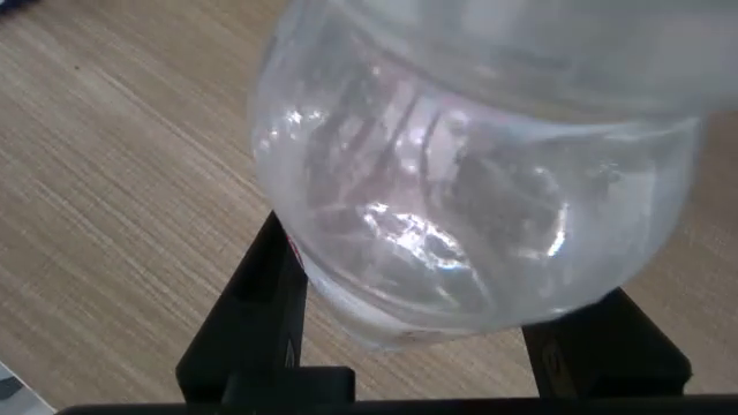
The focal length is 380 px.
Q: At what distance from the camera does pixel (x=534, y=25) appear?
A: 9.8 in.
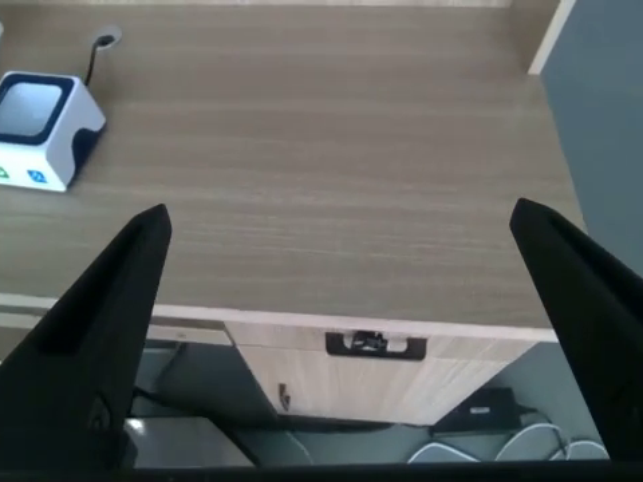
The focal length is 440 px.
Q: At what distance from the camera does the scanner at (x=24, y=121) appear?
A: 17.3 in.
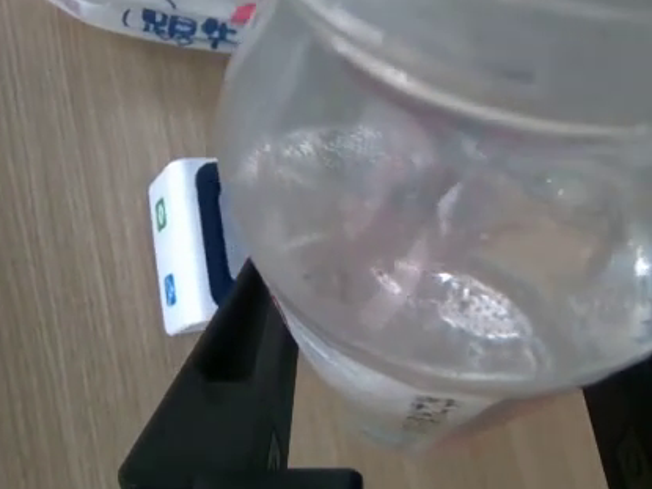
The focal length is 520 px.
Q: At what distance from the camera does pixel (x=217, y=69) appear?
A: 15.3 in.
